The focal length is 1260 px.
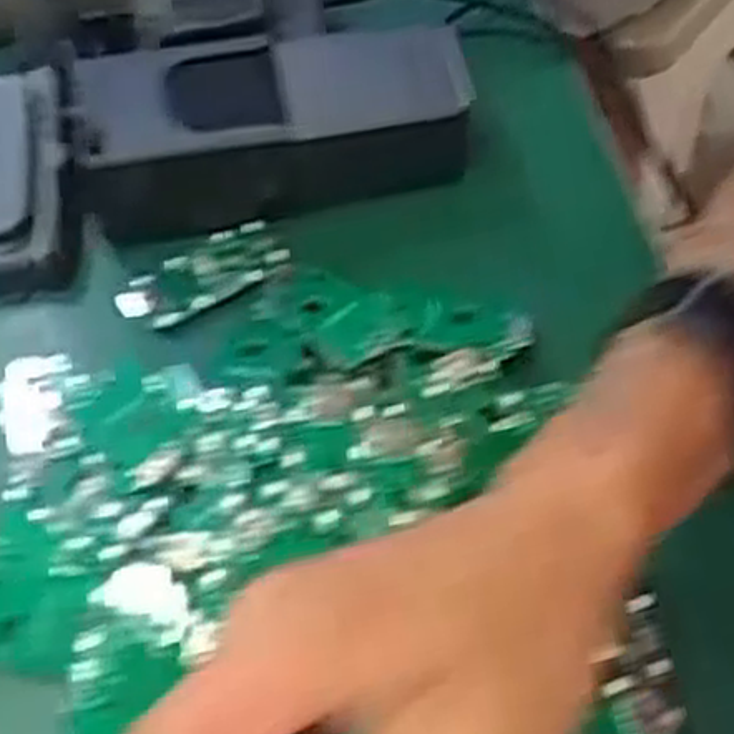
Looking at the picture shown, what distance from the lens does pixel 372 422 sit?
1.532 feet

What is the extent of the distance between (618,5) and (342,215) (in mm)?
427

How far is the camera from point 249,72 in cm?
51.0

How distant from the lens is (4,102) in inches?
21.78

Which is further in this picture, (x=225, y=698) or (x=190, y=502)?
(x=190, y=502)

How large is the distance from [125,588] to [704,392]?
0.687 feet

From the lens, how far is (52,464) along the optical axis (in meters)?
0.479

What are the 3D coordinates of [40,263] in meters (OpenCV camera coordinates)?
(-0.131, -0.042, 0.517)

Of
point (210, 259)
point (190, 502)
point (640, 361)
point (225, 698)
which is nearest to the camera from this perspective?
point (225, 698)

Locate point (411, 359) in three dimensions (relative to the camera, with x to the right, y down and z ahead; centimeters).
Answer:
(1.7, -0.3, 48.6)

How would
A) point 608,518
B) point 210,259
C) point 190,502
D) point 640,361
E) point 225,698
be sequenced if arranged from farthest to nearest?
point 210,259
point 190,502
point 640,361
point 608,518
point 225,698

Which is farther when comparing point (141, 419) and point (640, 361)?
point (141, 419)

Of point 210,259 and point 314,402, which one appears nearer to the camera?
point 314,402

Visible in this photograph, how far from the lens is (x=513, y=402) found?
1.580 feet

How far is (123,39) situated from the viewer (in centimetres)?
55.9

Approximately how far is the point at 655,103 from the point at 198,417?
56.1cm

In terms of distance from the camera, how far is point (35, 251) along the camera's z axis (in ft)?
1.694

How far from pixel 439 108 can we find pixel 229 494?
0.573 ft

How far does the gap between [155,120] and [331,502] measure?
0.164m

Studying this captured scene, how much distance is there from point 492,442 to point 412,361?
49mm

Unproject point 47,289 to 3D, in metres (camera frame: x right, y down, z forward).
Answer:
(-0.129, -0.032, 0.523)

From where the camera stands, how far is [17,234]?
51.0cm

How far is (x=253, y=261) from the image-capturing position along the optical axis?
520 mm
